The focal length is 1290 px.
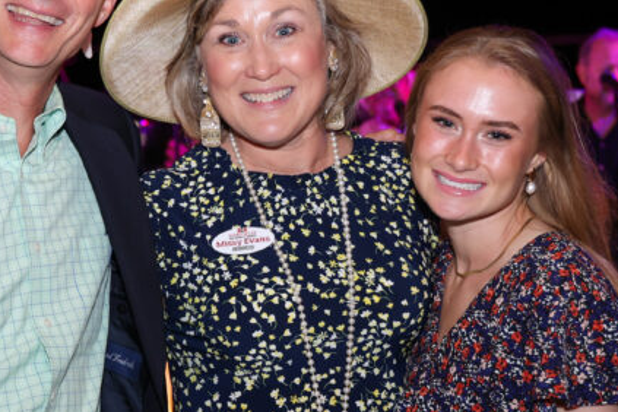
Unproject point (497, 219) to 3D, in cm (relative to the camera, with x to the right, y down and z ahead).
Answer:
(31, 2, 214)

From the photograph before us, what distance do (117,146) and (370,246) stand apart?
49 centimetres

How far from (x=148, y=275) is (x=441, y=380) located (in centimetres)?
50

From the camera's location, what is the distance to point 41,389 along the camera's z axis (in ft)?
6.03

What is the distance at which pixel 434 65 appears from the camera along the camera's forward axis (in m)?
2.15

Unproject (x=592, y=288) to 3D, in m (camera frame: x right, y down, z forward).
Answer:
(0.42, 0.12, 1.96)

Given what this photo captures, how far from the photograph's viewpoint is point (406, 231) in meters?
2.38

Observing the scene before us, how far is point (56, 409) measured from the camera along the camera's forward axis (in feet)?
6.19

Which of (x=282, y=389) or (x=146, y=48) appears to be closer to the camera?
(x=282, y=389)

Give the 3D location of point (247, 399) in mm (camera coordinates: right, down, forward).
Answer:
(-106, 337, 2222)

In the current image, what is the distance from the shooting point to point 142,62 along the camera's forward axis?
2678 millimetres

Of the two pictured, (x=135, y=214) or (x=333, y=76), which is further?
(x=333, y=76)

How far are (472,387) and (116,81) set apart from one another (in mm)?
1091

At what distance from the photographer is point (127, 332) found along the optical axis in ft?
6.95

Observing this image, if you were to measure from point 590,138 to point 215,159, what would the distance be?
11.5 feet

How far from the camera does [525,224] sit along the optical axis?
2.12 m

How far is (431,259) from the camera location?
2389 millimetres

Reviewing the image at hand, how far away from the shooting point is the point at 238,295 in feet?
7.33

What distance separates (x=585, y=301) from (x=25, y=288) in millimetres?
830

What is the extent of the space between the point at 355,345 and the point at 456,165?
380 millimetres

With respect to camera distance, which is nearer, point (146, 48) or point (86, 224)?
point (86, 224)
